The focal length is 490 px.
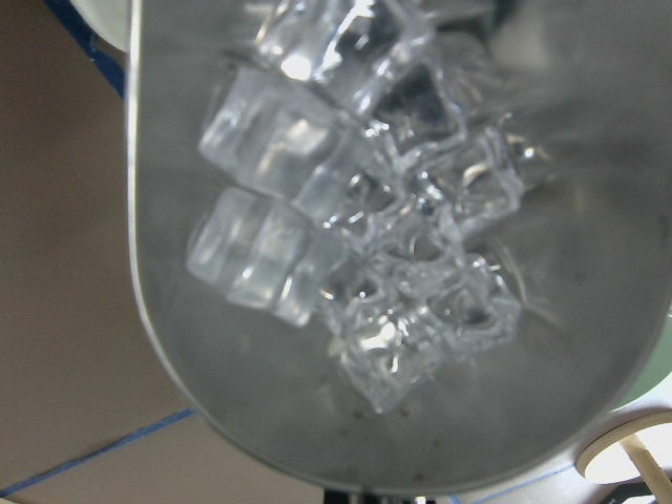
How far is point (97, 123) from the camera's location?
9.64 inches

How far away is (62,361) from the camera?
0.345 metres

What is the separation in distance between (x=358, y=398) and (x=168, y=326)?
0.212 ft

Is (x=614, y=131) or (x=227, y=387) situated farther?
(x=614, y=131)

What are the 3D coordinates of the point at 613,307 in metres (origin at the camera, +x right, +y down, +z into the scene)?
(0.097, 0.020, 0.171)

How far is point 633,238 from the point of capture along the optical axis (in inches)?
6.75

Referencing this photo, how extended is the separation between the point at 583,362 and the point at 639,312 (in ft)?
0.085

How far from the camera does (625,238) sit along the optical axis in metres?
0.173

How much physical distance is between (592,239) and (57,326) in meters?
0.321

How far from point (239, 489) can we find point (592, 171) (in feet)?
1.548

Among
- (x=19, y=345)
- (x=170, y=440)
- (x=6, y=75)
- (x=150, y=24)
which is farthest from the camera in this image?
(x=170, y=440)

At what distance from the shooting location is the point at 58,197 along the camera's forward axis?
0.875ft

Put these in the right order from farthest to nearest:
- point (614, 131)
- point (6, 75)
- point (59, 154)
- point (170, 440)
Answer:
1. point (170, 440)
2. point (59, 154)
3. point (6, 75)
4. point (614, 131)

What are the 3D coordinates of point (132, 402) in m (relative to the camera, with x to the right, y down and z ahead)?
(-0.163, 0.122, 0.388)

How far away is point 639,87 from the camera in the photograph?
165 mm

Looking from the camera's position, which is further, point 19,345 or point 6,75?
point 19,345

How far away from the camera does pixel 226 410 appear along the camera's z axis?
14.4cm

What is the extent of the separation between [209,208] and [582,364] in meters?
0.142

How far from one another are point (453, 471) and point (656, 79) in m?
0.144

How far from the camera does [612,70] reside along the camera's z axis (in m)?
0.167

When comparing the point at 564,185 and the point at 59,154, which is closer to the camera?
the point at 564,185

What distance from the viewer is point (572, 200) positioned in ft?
0.596

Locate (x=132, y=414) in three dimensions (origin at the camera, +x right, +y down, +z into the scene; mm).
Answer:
(-167, 134, 396)
